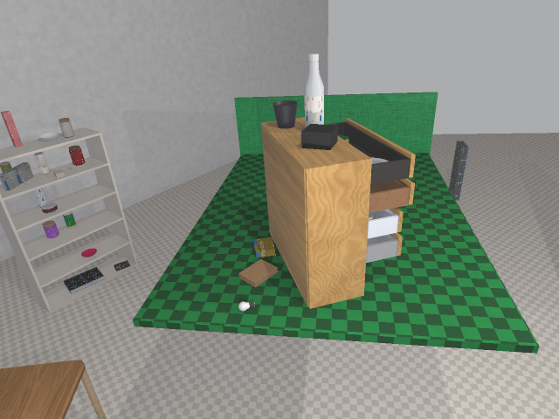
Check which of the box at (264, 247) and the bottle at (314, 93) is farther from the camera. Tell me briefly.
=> The box is the more distant one.
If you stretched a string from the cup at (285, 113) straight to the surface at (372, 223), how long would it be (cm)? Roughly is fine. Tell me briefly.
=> Best guess: 45 centimeters.
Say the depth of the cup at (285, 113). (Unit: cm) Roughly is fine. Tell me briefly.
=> 124 centimeters, roughly.
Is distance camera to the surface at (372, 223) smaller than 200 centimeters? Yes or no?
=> Yes
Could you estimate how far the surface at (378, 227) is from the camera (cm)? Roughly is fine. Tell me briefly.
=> The surface at (378, 227) sits about 113 centimeters away.
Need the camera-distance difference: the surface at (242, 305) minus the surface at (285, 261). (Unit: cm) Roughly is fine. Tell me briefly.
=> Just about -21 centimeters.
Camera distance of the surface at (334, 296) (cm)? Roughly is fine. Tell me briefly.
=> That's 117 centimeters.
